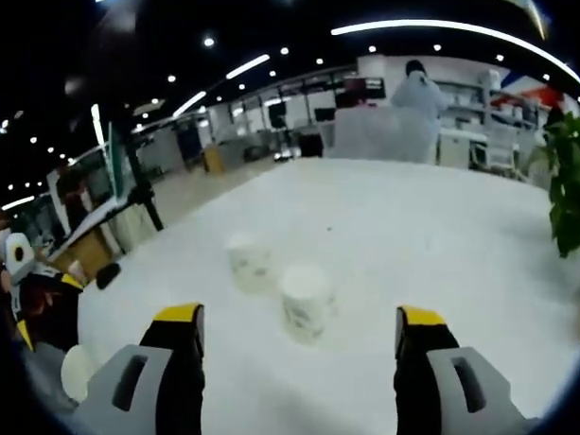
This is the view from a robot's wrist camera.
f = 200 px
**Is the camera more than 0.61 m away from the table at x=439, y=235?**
nope

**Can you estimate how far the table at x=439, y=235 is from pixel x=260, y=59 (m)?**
4.58 m

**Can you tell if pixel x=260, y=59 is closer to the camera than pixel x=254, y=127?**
yep

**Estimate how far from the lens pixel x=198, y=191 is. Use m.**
4.11 m

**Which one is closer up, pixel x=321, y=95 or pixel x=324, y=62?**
pixel x=324, y=62

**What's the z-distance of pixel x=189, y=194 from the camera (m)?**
4.03 m

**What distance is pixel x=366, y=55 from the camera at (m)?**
3.35 m

